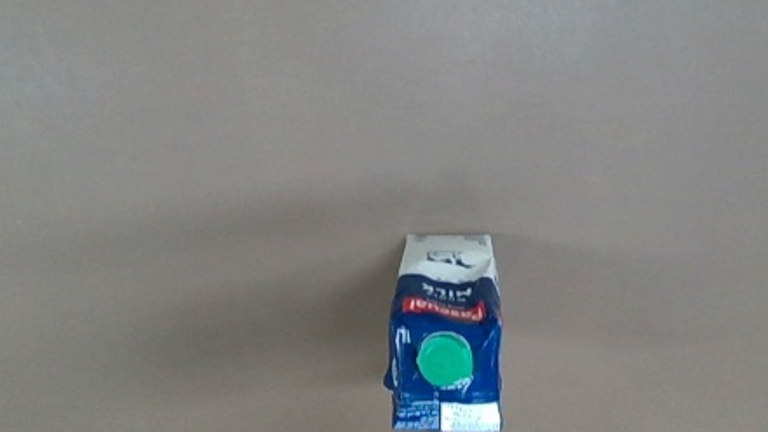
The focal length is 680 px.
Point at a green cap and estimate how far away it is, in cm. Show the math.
Location: (444, 359)
Edges: (418, 367), (470, 350)
Size in the image = √((470 - 418)² + (367 - 350)²) = 55 px
Physical size ≈ 3.5 cm
Distance from the camera = focal length × physical size / size in the image = 680 × 3.5 / 55 = 43.3 cm
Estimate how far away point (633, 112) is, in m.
0.580
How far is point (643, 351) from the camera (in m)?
0.623
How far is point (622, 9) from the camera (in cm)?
56.3
